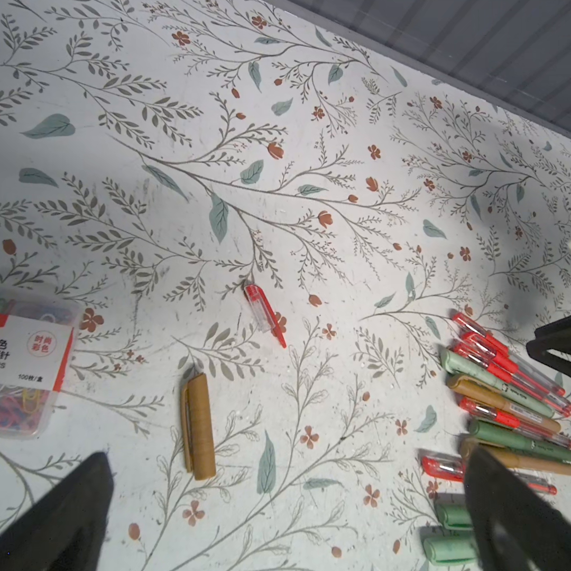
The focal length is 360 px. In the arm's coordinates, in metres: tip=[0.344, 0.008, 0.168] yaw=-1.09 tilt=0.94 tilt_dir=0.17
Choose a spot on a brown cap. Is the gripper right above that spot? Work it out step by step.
Brown cap: at (200, 428)
Spot straight below the gripper: (195, 447)
Offset right in the image ~ 0.002 m
Offset up in the image ~ 0.010 m
Image right, in the arm's axes = (cos(yaw), sin(yaw)) = (cos(-1.09), sin(-1.09)) = (0.462, -0.887)
Image up, in the arm's axes = (-sin(yaw), cos(yaw)) = (0.887, 0.462)
Move = offset right * image right + offset up * image up = 0.002 * (0.462, -0.887) + 0.010 * (0.887, 0.462) = (0.010, 0.003) m
Goal = tip + move = (0.344, 0.008) + (0.010, 0.003) = (0.354, 0.011) m
Length of the move = sqrt(0.010**2 + 0.003**2) = 0.010 m
Lined up (within 0.02 m)? 0.010 < 0.02, so yes
